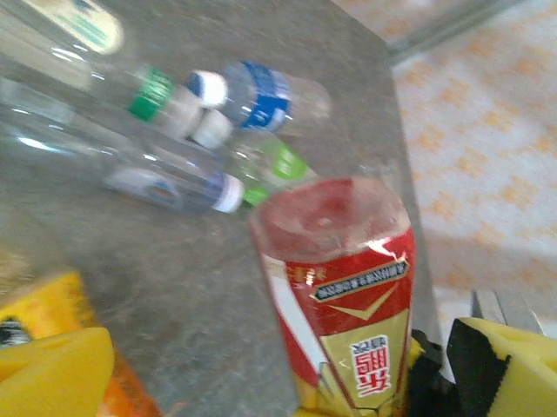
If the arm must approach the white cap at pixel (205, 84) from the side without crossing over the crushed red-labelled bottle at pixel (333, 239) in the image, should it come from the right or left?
left
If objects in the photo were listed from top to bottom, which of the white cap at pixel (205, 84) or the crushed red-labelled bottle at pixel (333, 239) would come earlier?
the white cap
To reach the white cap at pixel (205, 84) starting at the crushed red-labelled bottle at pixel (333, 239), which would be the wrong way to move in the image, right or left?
right
